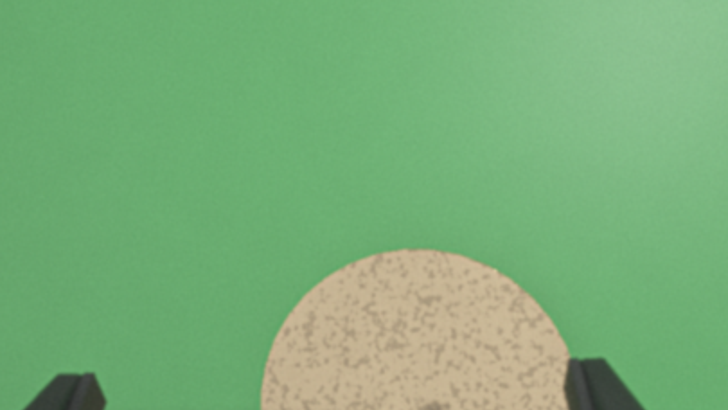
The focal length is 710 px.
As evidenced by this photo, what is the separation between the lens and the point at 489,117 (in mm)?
202

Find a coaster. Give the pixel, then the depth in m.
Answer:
(419, 396), 0.203 m

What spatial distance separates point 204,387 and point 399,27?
0.124 meters

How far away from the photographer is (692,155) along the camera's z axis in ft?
0.629

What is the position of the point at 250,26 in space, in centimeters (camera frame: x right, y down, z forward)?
(-3.4, -5.4, 21.5)

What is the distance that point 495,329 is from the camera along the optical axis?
0.653 feet

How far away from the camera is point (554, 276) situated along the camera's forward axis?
7.86 inches

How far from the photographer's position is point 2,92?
0.757 ft

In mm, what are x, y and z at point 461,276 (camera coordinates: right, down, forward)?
(28, 20, 201)

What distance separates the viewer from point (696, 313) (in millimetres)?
192

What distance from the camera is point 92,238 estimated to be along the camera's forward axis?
0.741 feet

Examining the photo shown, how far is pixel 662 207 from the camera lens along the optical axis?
19.4 centimetres
